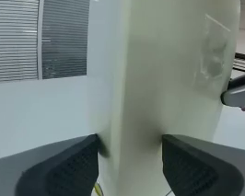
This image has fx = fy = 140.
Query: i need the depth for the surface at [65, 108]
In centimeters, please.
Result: 43.6 cm.
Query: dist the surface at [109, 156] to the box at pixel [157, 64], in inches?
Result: 2.8 in.
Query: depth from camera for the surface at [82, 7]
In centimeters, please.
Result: 101.8 cm.
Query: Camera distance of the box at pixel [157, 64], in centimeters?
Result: 8.3 cm.
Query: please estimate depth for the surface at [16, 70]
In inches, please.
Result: 35.9 in.
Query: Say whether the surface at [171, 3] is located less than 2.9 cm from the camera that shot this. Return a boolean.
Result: False
